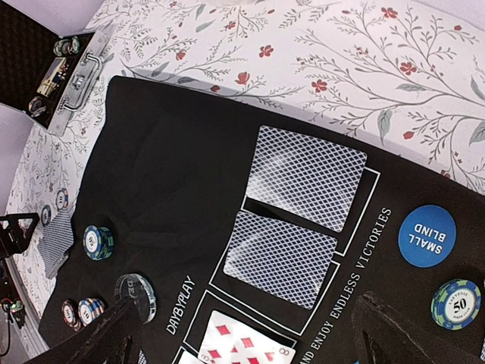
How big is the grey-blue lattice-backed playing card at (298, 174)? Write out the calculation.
Physical size: about 8.4 cm
Edges: (253, 159), (355, 193)
Size in pixels = sqrt((355 - 253)^2 + (193 - 159)^2) = 108 px
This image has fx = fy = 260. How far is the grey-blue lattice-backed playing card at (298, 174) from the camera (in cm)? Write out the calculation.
Depth = focal length * physical size / size in pixels = 260 * 8.4 / 108 = 20.2 cm
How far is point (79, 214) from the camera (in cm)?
31.8
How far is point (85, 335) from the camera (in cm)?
6.1
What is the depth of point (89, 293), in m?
0.29
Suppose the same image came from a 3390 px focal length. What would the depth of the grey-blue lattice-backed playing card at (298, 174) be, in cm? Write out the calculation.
Depth = focal length * physical size / size in pixels = 3390 * 8.4 / 108 = 263.7 cm
